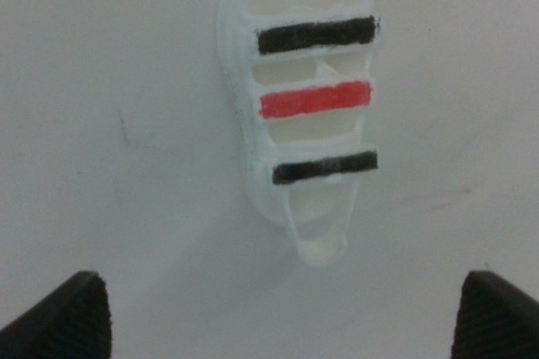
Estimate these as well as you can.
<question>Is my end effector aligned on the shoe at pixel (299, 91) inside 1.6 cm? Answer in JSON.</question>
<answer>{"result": false}</answer>
